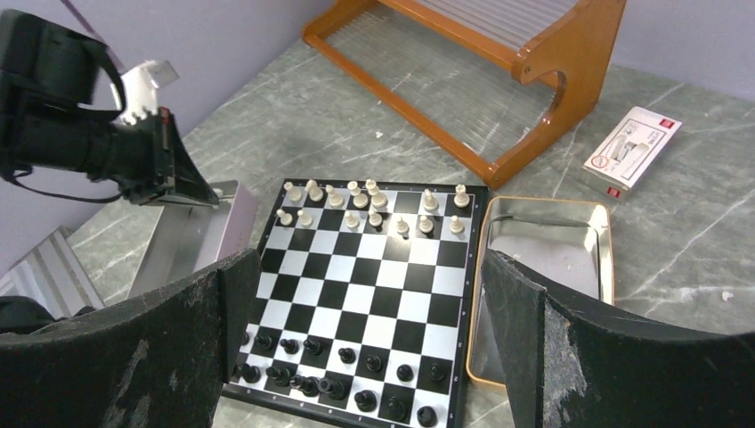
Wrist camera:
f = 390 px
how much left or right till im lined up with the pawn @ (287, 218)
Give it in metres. left by 0.123
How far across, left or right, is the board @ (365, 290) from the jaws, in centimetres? left by 1.6
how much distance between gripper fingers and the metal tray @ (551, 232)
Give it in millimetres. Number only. 337
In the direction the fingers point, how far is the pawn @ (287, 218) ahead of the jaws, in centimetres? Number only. 23.8
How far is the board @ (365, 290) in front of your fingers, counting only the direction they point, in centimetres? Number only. 13.0
